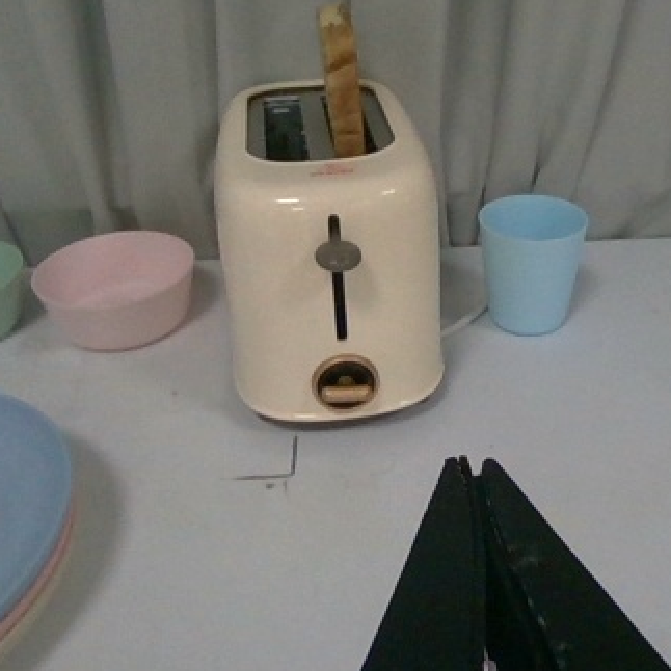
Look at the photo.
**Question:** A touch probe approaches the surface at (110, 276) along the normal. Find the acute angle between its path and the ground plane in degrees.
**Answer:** Roughly 42 deg

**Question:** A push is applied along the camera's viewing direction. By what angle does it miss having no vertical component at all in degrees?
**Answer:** Roughly 33 deg

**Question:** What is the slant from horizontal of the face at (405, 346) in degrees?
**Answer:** Roughly 86 deg

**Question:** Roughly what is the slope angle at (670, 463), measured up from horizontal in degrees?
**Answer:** Roughly 0 deg

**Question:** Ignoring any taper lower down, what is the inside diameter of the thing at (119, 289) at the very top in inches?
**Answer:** Roughly 4.5 inches

